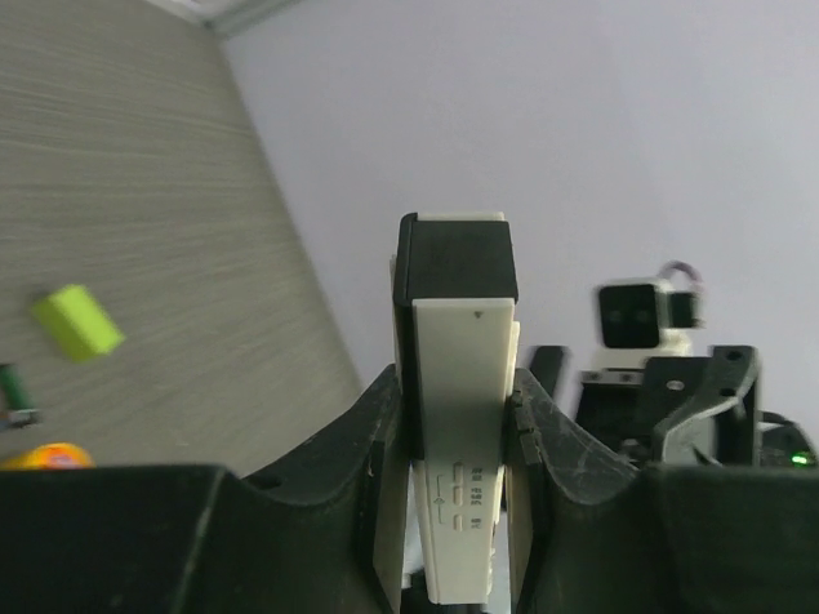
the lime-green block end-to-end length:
5.2cm
